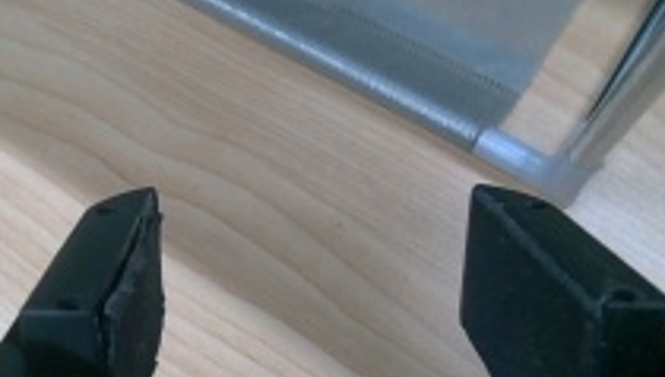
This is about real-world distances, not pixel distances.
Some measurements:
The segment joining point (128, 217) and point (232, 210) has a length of 0.139 metres.
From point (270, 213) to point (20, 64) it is 0.116 metres.
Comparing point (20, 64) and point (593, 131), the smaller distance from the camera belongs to point (593, 131).
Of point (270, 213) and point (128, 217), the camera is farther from point (270, 213).
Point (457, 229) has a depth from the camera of 0.228 metres.
